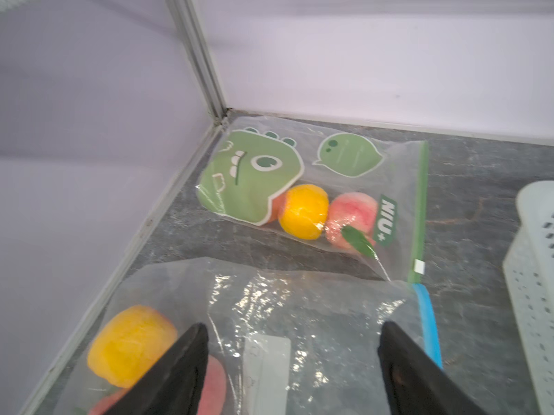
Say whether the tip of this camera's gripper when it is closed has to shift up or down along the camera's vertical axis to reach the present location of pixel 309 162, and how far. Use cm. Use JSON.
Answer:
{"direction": "up", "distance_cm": 11.4}

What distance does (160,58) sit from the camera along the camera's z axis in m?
0.445

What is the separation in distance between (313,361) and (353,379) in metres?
0.044

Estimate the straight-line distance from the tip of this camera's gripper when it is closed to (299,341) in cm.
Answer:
20.6

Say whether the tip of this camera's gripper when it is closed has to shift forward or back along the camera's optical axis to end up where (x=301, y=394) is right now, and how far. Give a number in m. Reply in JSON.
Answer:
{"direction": "forward", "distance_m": 0.154}

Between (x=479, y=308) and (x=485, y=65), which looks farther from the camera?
(x=485, y=65)

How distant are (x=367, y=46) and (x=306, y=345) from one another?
452mm

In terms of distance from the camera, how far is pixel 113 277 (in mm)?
362

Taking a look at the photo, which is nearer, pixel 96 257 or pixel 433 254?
pixel 433 254

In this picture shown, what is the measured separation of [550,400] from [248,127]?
0.454 m

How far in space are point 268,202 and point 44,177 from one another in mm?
294

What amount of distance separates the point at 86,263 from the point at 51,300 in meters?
0.057

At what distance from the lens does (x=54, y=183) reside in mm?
330

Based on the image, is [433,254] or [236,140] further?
[236,140]

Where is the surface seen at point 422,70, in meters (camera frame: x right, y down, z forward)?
(0.257, -0.227, 0.396)

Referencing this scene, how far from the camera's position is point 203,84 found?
1.765 feet

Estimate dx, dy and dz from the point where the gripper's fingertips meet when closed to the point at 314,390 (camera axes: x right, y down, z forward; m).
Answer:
(0.035, 0.133, 0.153)

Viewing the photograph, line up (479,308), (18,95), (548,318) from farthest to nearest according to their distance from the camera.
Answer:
(18,95) > (479,308) > (548,318)

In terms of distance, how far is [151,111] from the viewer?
1.465 ft

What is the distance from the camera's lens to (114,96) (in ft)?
1.254

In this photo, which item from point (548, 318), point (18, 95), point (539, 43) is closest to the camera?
point (548, 318)

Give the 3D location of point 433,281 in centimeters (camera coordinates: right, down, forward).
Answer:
(19.8, 8.7, 28.5)

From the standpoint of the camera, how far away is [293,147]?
1.211 ft

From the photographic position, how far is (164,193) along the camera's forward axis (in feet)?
1.452

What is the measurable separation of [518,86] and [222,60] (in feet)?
1.798

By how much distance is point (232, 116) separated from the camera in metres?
0.553

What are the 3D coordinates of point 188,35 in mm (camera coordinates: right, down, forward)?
(-173, -319, 467)
